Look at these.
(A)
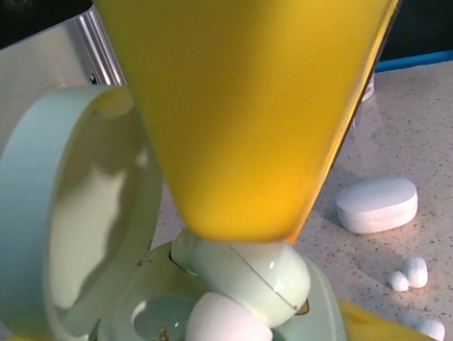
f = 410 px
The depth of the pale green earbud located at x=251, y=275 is 6 cm.
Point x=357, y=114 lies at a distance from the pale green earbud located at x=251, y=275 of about 46 cm.
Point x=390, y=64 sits 64 cm from the camera.
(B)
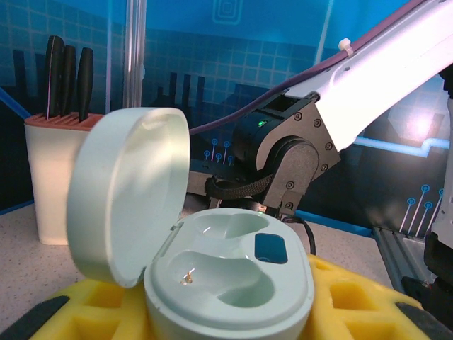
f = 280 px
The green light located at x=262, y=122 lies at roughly 22 cm from the camera.
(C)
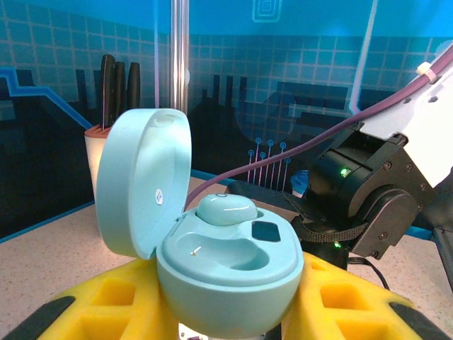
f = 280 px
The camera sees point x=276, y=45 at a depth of 70 cm.
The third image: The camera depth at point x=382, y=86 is 61 cm.
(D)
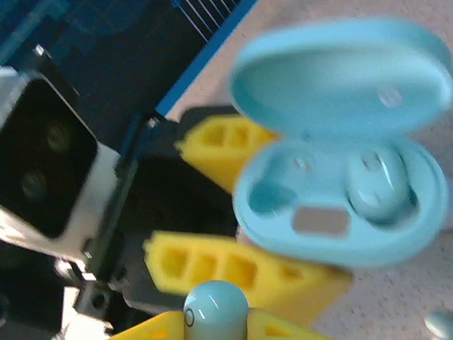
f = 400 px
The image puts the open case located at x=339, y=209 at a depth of 11 cm.
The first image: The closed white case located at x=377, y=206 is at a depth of 30 cm.
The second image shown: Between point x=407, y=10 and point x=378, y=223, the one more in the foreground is point x=407, y=10.
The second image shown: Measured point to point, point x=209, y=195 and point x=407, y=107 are 60 cm apart.
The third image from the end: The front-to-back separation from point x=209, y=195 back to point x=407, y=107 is 40 cm.
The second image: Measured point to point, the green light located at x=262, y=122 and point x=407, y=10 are 16 cm apart.
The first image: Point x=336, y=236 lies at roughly 31 cm from the camera.
